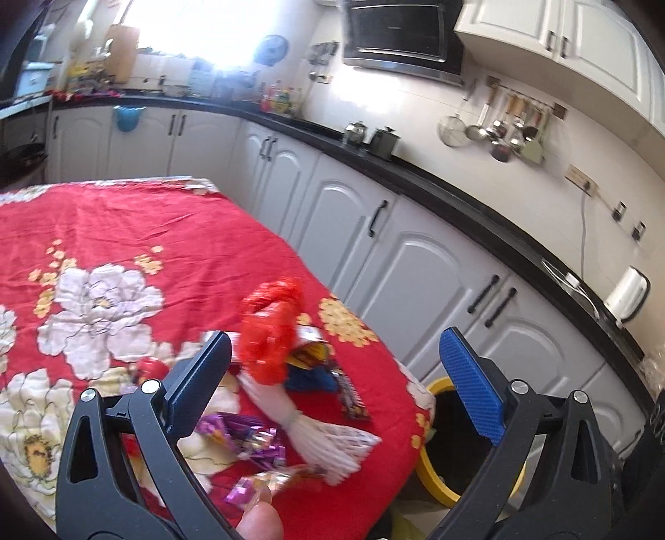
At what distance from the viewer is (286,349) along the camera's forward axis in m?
0.194

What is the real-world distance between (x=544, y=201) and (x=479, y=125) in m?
0.472

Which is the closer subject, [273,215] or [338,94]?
[273,215]

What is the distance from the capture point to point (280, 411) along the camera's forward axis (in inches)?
7.28

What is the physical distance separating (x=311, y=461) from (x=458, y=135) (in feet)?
4.339

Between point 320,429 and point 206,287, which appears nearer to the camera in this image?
point 320,429

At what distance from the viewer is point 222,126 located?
1.316 metres

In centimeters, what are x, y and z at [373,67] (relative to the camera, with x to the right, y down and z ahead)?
(26.2, -126.2, 127.1)

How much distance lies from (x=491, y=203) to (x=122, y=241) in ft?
4.244

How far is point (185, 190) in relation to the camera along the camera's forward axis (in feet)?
1.652

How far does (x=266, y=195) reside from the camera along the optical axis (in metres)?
1.244

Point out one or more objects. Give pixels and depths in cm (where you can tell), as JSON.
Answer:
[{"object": "white foam net sleeve", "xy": [315, 432]}, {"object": "red flowered tablecloth", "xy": [124, 224], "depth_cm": 32.1}, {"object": "red crinkled wrapper", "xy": [272, 332], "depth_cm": 19.3}, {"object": "dark snack bar wrapper", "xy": [351, 394], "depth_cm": 24.2}]

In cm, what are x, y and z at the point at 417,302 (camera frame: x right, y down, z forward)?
(25.3, 11.3, 73.0)

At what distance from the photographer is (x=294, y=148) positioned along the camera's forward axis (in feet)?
3.457

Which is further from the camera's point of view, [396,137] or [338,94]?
[338,94]

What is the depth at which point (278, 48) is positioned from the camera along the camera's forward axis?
1.522 m

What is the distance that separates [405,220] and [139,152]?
1.429 meters

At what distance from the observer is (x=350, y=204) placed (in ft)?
2.862
